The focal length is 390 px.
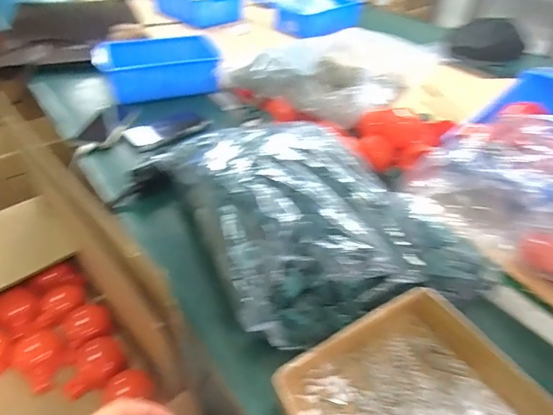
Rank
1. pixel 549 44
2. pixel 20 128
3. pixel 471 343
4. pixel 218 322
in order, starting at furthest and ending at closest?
pixel 549 44, pixel 20 128, pixel 218 322, pixel 471 343

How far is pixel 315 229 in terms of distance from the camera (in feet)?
1.40

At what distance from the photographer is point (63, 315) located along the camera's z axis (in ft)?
1.85

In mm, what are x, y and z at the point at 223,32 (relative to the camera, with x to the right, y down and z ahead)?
(-174, -576, 1283)

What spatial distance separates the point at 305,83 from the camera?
2.315ft

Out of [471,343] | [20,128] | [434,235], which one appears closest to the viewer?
[471,343]

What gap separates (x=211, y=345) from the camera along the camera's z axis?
16.44 inches

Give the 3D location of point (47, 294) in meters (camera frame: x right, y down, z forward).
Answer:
(-0.342, 0.130, 0.581)

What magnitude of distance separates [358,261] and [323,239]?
0.04 metres

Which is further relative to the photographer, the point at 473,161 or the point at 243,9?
the point at 243,9

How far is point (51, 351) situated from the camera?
0.53 meters

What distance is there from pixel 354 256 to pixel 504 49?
3.262 ft

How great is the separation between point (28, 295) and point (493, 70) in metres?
1.17

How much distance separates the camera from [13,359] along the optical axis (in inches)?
20.29

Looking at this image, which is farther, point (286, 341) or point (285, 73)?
point (285, 73)

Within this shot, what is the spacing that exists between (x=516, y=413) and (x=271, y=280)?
247 mm

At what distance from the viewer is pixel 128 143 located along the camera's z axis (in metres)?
0.70

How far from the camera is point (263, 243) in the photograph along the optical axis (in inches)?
16.06

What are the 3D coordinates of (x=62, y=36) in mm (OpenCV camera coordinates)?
(-564, -450, 1027)

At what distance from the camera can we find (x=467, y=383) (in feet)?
1.20

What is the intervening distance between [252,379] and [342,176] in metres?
0.26

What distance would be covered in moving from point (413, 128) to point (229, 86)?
0.45 m

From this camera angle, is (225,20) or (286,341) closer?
(286,341)
